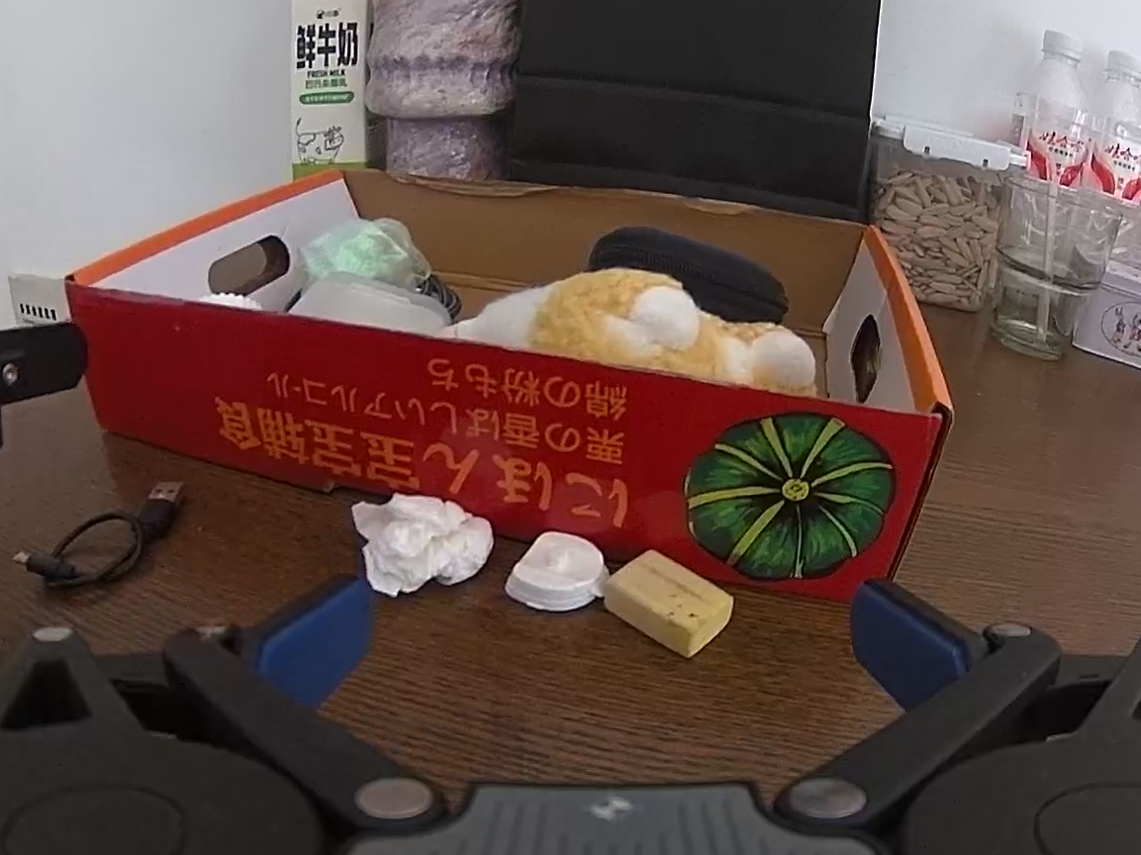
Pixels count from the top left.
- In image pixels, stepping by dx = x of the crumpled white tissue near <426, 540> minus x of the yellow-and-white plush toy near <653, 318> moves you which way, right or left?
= left
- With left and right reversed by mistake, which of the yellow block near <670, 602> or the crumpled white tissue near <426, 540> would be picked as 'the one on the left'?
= the yellow block
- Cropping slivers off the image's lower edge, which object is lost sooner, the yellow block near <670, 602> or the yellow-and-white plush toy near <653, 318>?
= the yellow block
